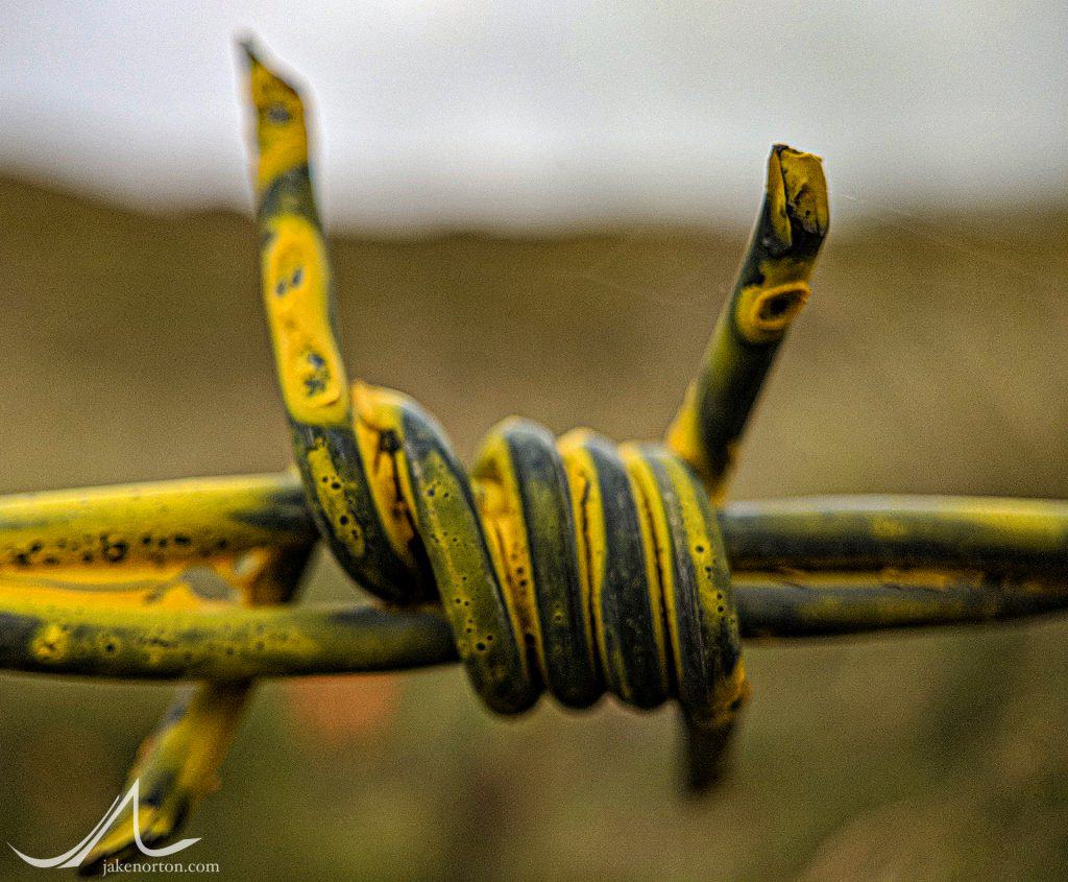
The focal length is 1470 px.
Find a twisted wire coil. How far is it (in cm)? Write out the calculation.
Position in the image: (537, 502)
Endpoints: (260, 235), (746, 690)
Span in pixels = √((746 - 260)² + (690 - 235)²) = 666 px
Real span ≈ 2.7 cm
Distance = focal length · real span / span in pixels = 1470 · 2.7 / 666 = 6.0 cm
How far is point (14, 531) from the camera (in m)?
0.06
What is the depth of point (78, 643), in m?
0.06
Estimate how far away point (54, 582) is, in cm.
6.1
